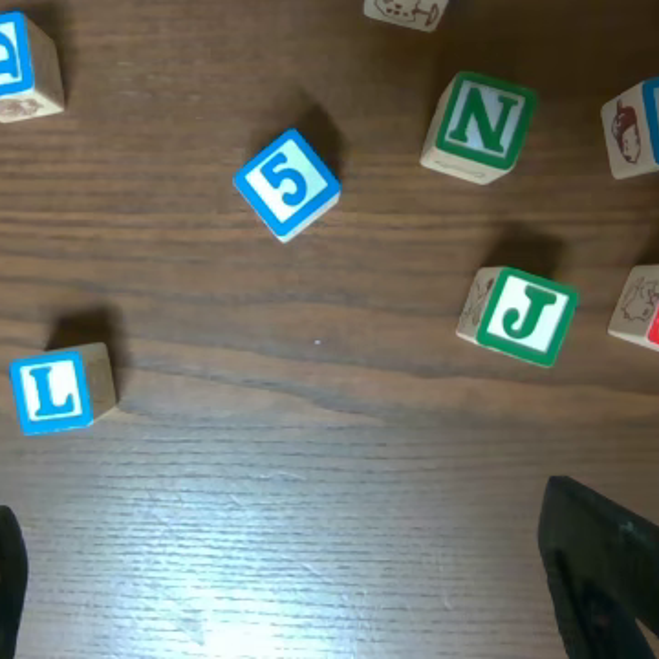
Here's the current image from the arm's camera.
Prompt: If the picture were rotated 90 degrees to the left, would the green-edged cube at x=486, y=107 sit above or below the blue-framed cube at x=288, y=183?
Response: above

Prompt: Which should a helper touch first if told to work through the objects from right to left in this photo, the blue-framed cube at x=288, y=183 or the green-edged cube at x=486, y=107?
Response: the green-edged cube

